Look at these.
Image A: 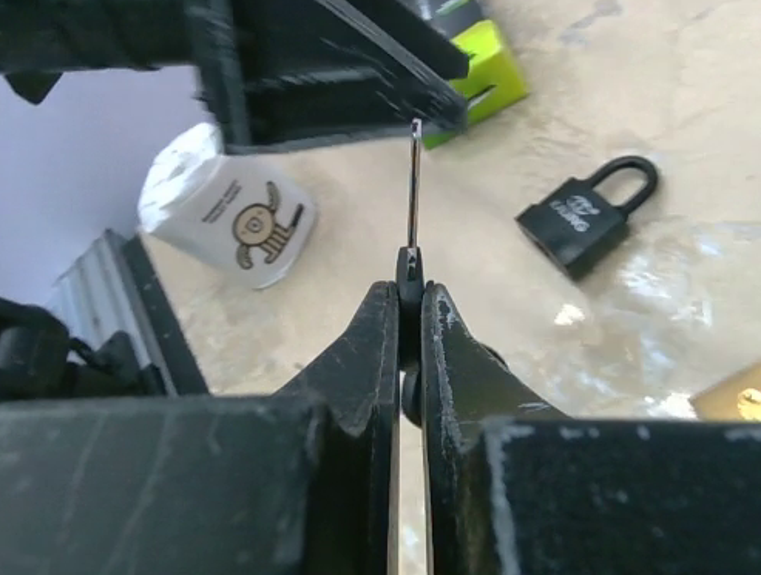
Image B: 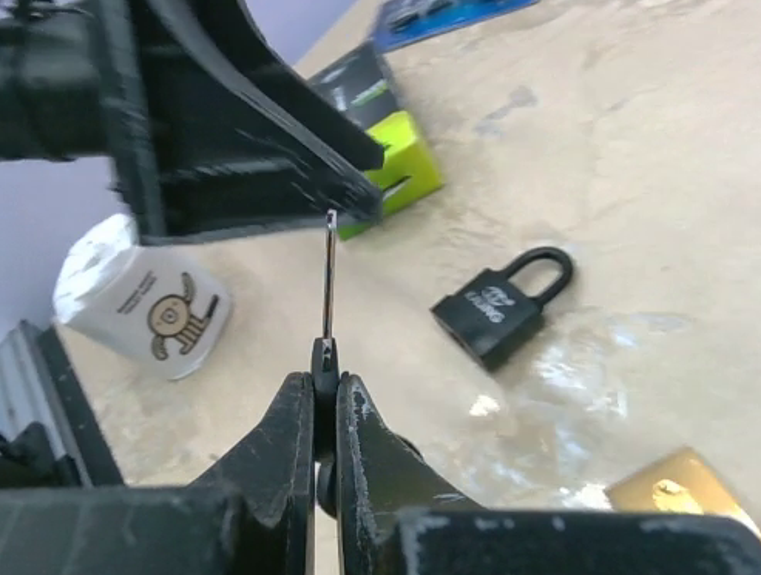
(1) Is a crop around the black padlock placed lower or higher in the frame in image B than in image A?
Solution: lower
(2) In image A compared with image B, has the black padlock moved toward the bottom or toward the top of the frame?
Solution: toward the top
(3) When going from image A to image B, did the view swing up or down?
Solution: up
